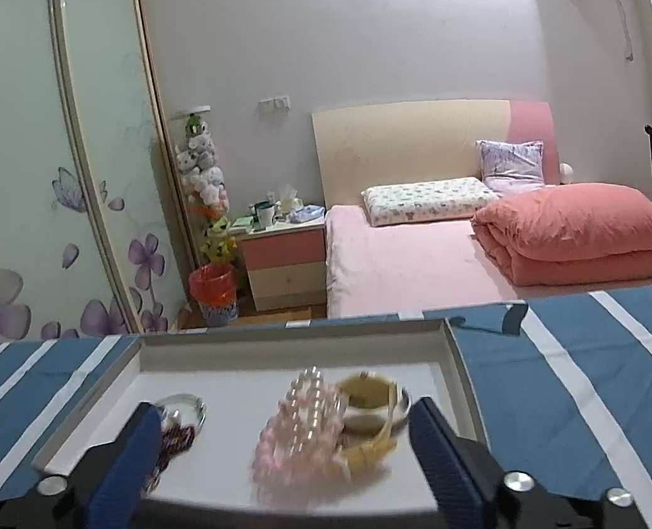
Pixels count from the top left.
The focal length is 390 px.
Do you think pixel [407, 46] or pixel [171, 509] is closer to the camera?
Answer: Pretty sure it's pixel [171, 509].
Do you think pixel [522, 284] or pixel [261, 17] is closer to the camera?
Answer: Pretty sure it's pixel [522, 284].
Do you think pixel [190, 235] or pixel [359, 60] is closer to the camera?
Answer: Pretty sure it's pixel [359, 60].
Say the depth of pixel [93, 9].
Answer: It's about 1.36 metres away.
